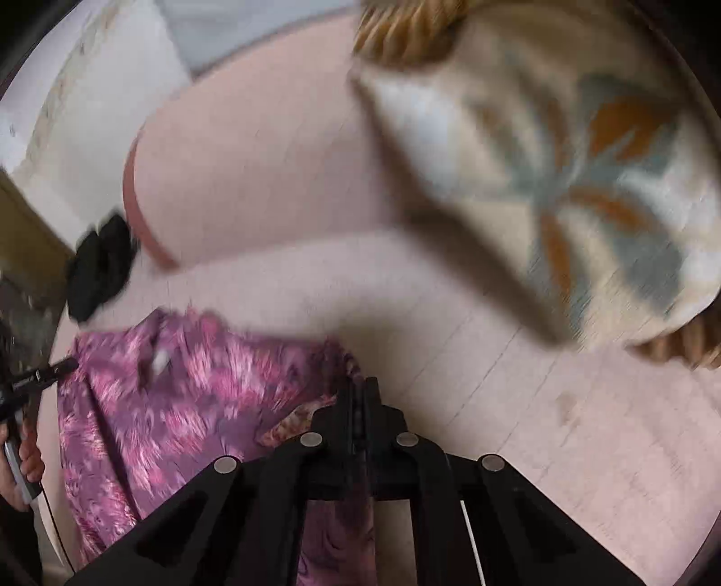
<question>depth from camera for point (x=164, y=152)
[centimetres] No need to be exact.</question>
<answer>25 centimetres</answer>
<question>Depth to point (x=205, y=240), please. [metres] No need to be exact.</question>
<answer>0.32 metres</answer>
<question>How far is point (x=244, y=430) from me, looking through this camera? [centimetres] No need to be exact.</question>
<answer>16 centimetres</answer>
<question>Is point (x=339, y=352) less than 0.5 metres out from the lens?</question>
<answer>Yes</answer>
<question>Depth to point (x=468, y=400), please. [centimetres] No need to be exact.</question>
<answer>15 centimetres</answer>
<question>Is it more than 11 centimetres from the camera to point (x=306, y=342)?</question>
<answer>Yes</answer>
